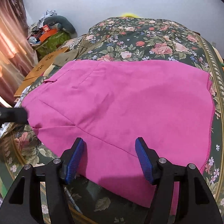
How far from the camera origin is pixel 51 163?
66 millimetres

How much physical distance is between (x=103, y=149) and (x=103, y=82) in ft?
0.36

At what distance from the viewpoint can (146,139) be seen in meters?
0.11

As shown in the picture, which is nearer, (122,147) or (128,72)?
(122,147)

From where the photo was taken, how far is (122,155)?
0.336 feet

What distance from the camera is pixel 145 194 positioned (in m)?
0.07

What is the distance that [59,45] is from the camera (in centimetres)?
121.4

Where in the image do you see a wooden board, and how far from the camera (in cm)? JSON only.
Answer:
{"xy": [42, 68], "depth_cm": 58.9}

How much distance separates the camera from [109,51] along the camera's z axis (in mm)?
275

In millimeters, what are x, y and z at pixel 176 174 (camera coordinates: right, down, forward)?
(49, 47, 59)

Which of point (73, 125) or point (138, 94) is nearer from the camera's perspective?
point (73, 125)

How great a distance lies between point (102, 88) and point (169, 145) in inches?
4.91

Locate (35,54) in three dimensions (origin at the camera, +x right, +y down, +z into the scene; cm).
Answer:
(-122.5, -94.9, 118.3)

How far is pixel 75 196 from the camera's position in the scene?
0.08 meters

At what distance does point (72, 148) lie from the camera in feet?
0.29

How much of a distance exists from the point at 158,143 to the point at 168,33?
408 mm

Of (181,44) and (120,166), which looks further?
(181,44)

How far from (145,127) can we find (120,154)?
0.04 m
